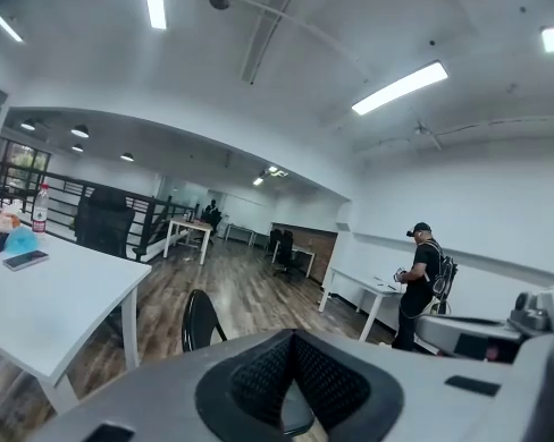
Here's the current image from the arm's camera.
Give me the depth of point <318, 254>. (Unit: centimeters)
approx. 457cm
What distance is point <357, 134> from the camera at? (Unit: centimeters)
approx. 315cm
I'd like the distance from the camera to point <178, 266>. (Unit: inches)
approx. 110in
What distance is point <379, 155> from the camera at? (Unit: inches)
approx. 131in
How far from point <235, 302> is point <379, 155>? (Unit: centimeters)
approx. 396cm
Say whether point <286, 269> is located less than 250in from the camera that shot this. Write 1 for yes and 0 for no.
1
